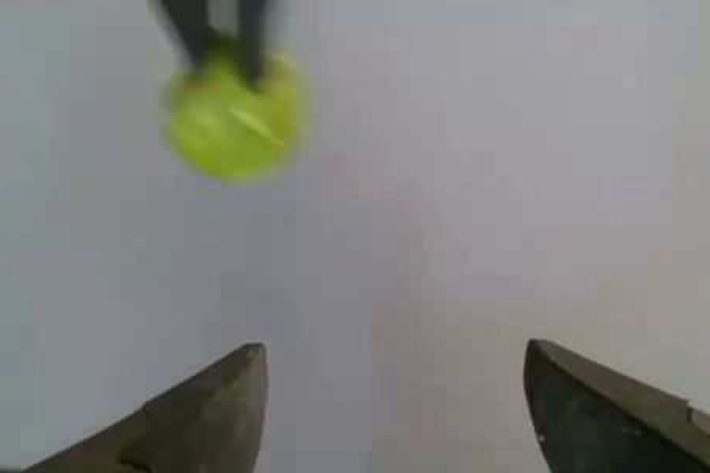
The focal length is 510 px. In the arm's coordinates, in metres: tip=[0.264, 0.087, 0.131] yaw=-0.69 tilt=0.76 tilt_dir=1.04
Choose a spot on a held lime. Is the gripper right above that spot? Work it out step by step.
Held lime: at (234, 111)
Going straight down, the gripper lands at: (411, 435)
Gap right in the picture ≈ -0.051 m
Gap up in the picture ≈ 0.092 m
Picture right, in the arm's axes = (cos(yaw), sin(yaw)) = (cos(-0.69), sin(-0.69)) = (0.771, -0.637)
Picture up, in the arm's axes = (-sin(yaw), cos(yaw)) = (0.637, 0.771)
Move = gap right × picture right + gap up × picture up = -0.051 × (0.771, -0.637) + 0.092 × (0.637, 0.771) = (0.019, 0.103) m
Target = tip + move = (0.264, 0.087) + (0.019, 0.103) = (0.283, 0.190) m
Distance to move = √(0.019² + 0.103²) = 0.105 m
Lined up (within 0.02 m)? 0.105 ≥ 0.02, so no
